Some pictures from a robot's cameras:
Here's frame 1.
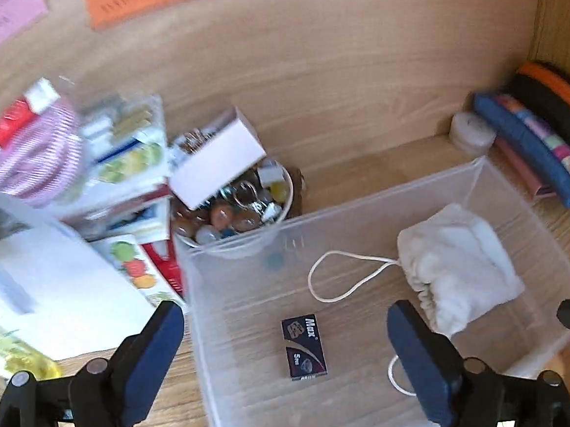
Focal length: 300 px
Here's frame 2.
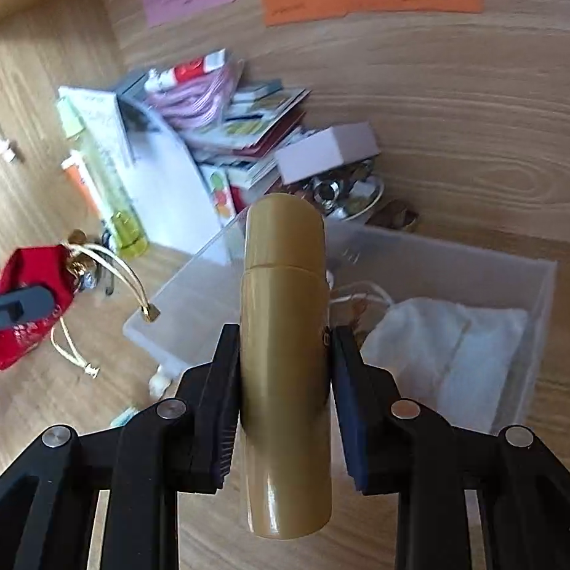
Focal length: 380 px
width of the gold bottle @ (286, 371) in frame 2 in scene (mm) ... 25
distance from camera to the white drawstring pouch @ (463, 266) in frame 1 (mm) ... 175
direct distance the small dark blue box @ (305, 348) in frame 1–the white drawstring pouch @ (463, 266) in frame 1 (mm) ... 125
